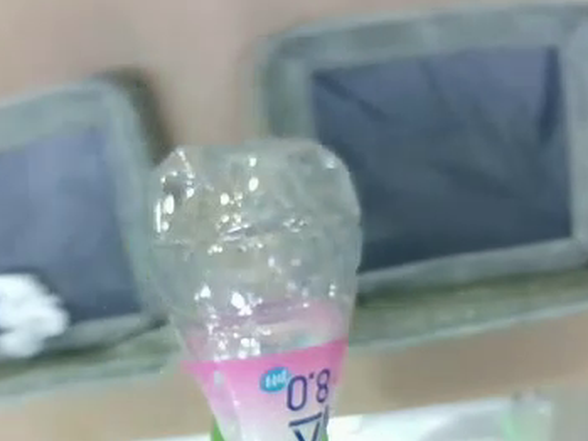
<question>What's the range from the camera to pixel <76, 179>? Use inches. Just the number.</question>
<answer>18.1</answer>
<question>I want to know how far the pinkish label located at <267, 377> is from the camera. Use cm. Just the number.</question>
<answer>10.7</answer>
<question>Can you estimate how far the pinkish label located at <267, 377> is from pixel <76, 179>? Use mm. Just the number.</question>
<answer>394</answer>
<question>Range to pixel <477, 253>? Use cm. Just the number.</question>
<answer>48.8</answer>
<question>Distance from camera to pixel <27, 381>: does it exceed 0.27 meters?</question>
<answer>yes</answer>
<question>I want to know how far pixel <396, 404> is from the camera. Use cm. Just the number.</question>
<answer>52.5</answer>
